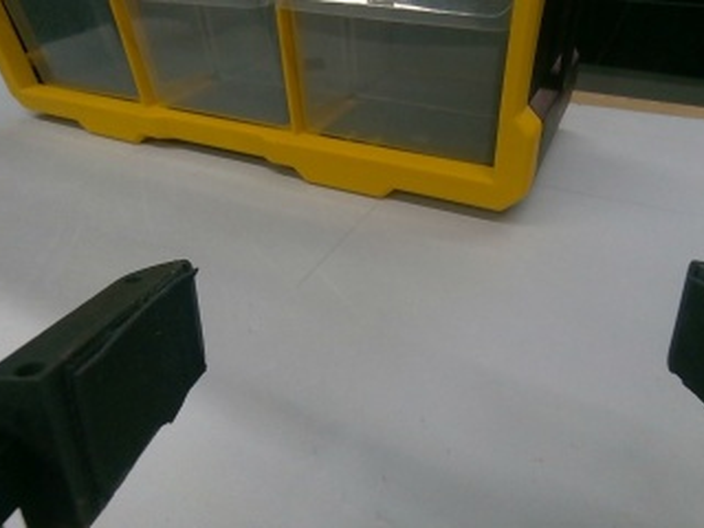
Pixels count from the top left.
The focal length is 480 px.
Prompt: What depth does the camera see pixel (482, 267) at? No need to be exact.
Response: 21 cm

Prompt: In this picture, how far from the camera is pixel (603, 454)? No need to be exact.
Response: 14 cm

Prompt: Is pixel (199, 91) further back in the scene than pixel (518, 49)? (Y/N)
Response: Y

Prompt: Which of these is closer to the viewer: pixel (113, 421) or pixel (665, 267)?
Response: pixel (113, 421)

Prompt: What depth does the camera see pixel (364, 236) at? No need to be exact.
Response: 24 cm

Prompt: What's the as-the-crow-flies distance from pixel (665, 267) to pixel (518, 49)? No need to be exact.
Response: 12 cm

